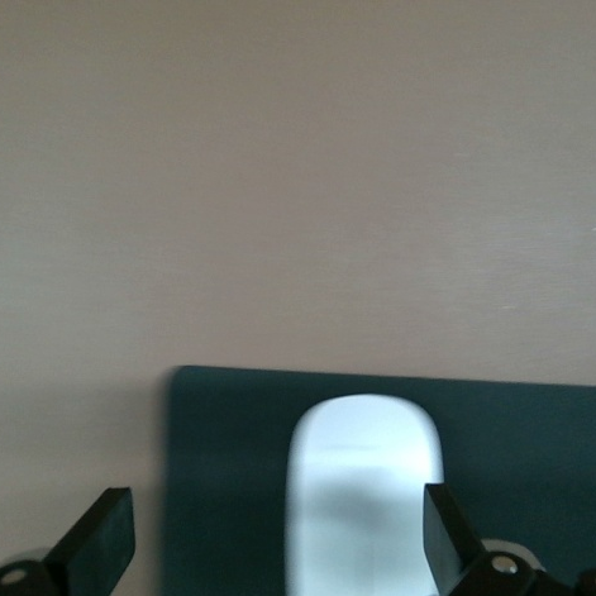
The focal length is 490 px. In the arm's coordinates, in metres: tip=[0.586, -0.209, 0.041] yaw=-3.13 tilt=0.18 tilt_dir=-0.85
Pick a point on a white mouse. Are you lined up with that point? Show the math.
White mouse: at (361, 494)
Going straight down, the gripper lands at: (298, 461)
Error right in the picture: about 0.026 m
Error up in the picture: about -0.012 m
Picture right, in the arm's axes = (cos(yaw), sin(yaw)) = (cos(-3.13), sin(-3.13)) = (-1.000, -0.012)
Picture up, in the arm's axes = (-sin(yaw), cos(yaw)) = (0.012, -1.000)
Move = error right * picture right + error up * picture up = 0.026 * (-1.000, -0.012) + (-0.012) * (0.012, -1.000) = (-0.026, 0.012) m
Target = tip + move = (0.586, -0.209) + (-0.026, 0.012) = (0.560, -0.197) m
Length of the move = sqrt((-0.026)^2 + 0.012^2) = 0.029 m
Lined up (within 0.02 m)? 0.029 >= 0.02, so no
